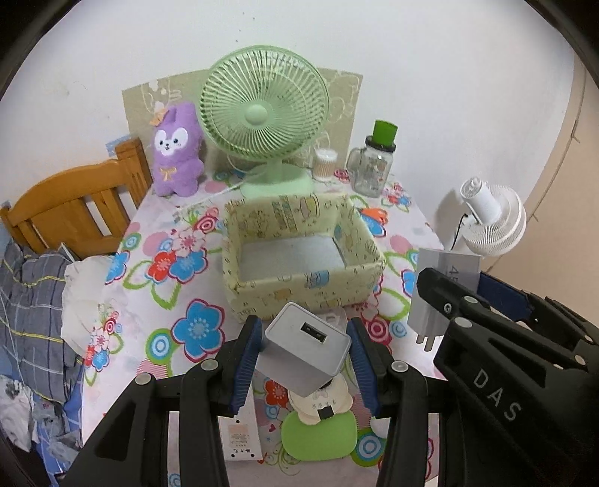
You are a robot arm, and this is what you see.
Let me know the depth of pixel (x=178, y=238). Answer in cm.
Roughly 40.0 cm
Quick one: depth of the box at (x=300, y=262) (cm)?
Roughly 37.8 cm
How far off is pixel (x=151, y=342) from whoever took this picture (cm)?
Roughly 27.0 cm
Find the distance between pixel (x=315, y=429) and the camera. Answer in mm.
Roughly 221 mm
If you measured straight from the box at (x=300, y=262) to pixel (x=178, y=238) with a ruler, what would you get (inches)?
Roughly 9.6 in
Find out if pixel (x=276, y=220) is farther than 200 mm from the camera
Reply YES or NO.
YES
